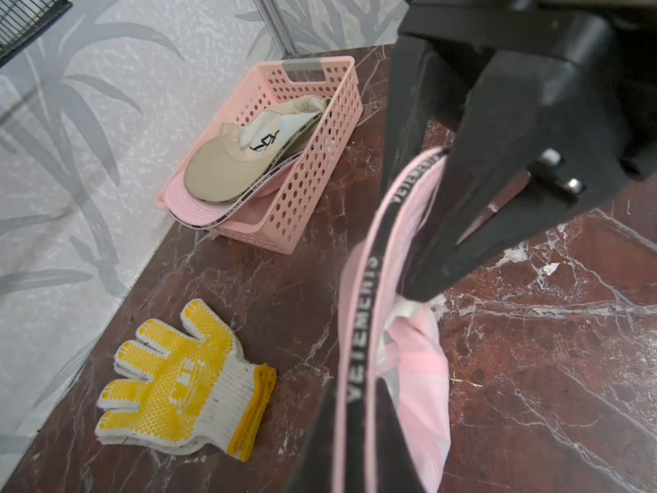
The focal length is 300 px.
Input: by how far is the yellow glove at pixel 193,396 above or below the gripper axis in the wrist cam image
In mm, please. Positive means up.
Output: -224
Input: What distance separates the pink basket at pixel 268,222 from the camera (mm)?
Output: 350
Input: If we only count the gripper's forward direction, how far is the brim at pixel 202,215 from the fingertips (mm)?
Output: 264
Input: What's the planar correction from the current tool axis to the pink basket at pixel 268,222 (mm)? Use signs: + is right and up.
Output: (-100, -70)
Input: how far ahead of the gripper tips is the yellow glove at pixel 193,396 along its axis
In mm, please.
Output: 155
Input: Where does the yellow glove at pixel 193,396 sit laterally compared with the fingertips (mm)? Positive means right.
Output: -178
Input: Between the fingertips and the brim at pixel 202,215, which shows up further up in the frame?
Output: the brim at pixel 202,215
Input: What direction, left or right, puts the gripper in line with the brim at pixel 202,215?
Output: left
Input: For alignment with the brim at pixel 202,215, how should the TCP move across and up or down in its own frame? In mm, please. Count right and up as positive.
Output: (-182, -69)
